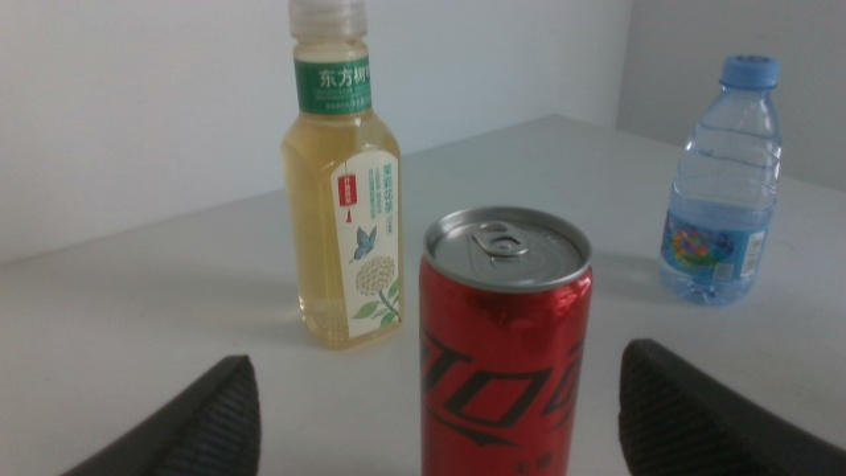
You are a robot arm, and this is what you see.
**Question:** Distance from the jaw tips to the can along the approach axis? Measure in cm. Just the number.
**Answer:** 5

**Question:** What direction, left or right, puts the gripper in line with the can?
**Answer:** right

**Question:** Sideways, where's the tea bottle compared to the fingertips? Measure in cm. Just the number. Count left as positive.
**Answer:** +5

